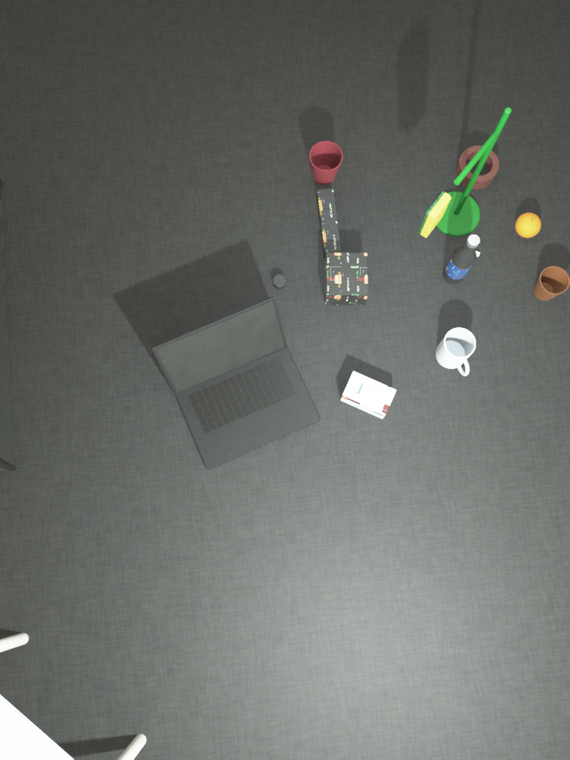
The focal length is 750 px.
I want to know how far the spot at pixel (161,473) is from the camera. Answer: approximately 1.95 m
What distance separates the mug at (458,347) from the camera? Answer: approximately 2.03 m
Work out how far the cylinder at (279,281) is from the camera's viewpoint. Answer: approximately 2.05 m
What depth does the camera see the box at (328,221) at? Answer: approximately 2.08 m
Looking at this photo, what's the depth of the spot at pixel (464,352)? Answer: approximately 2.03 m
Please tell me the depth of the spot at pixel (185,494) as seen from the camera. Answer: approximately 1.94 m
